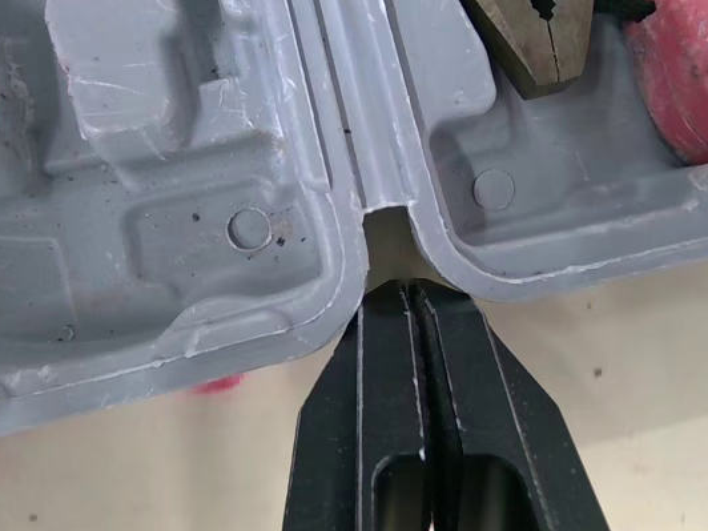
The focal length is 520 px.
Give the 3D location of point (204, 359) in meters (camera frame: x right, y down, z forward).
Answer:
(-0.023, 0.015, 0.081)

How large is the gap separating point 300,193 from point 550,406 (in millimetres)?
62

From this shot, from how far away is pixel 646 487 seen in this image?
118 mm

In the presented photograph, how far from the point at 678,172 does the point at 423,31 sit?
2.17 inches

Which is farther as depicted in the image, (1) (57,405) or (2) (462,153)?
(2) (462,153)

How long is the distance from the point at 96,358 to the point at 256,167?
4.6cm

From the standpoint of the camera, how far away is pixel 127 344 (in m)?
0.089

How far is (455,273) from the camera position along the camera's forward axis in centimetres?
8.5

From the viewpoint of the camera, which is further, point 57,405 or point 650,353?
point 650,353

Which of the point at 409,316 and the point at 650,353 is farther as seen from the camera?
the point at 650,353

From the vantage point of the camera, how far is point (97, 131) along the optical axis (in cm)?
9.0

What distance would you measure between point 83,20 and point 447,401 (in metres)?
0.088

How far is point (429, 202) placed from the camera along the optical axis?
85 millimetres

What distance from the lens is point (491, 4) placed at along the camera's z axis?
9.9 cm

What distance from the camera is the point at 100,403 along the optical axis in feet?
0.261

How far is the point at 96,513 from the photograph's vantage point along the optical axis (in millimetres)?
113

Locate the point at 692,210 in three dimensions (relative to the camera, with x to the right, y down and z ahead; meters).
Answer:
(0.059, -0.009, 0.089)

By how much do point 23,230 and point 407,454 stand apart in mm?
89

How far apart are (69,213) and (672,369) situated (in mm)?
136

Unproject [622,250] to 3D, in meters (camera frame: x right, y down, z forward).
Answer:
(0.045, -0.003, 0.087)

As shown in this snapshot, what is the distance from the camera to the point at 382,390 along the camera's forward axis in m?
0.065
